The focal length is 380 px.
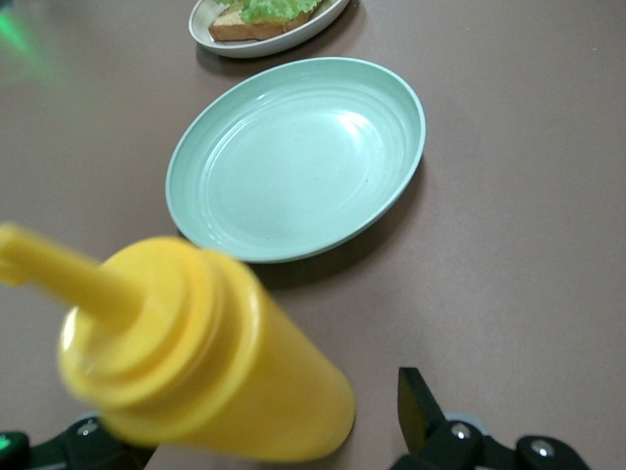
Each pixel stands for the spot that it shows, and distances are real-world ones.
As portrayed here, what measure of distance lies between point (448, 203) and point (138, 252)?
0.684ft

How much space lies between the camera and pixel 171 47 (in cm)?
46.8

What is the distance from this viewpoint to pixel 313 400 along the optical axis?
132mm

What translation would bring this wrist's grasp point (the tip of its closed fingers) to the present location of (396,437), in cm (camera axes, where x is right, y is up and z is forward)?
(5.1, -4.0, 2.3)

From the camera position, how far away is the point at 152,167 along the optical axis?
0.35 m

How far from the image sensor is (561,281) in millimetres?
205

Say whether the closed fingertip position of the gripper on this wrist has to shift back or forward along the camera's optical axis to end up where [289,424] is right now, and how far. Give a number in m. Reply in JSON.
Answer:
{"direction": "back", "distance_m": 0.047}

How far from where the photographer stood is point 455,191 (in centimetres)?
25.2

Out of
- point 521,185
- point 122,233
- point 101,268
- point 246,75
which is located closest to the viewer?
point 101,268

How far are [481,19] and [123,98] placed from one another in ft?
1.27

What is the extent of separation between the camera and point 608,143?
0.792 ft

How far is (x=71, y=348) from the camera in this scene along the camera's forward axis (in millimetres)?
78

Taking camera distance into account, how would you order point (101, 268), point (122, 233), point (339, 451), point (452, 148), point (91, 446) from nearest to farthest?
point (101, 268)
point (91, 446)
point (339, 451)
point (452, 148)
point (122, 233)

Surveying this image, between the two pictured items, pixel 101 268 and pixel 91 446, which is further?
pixel 91 446

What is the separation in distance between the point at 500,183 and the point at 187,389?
0.23 m

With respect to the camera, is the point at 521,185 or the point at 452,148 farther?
the point at 452,148

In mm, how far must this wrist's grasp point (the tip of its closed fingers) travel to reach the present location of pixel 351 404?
46

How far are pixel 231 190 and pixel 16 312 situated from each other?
0.654ft

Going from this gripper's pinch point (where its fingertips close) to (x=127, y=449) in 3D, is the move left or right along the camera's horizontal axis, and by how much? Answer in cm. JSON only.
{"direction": "left", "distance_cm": 4.0}

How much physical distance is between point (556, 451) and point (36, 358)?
1.043 ft

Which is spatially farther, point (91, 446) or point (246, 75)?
point (246, 75)

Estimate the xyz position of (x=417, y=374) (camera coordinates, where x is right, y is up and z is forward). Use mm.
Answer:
(37, -50, 138)

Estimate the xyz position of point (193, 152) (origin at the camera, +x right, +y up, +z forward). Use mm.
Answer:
(-103, 71, 318)

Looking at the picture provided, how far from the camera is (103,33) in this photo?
0.55m

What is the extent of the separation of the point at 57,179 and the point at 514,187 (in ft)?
1.37

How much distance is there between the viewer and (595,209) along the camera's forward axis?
0.22m

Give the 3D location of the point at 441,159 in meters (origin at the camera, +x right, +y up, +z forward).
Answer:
(0.090, 0.055, 0.269)
